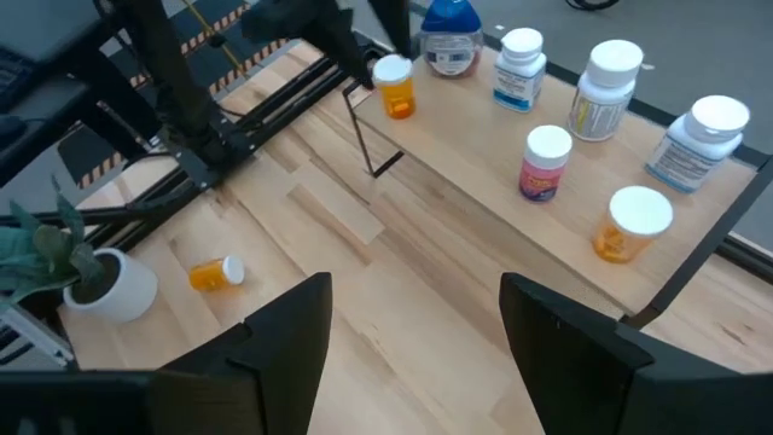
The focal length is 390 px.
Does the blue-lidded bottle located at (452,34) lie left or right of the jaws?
Right.
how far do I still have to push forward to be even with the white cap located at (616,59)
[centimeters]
28.1 cm.
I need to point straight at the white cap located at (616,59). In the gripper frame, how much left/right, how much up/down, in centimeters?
19.9 cm right, 6.8 cm up.
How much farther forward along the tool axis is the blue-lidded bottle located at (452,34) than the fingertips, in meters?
0.409 m.
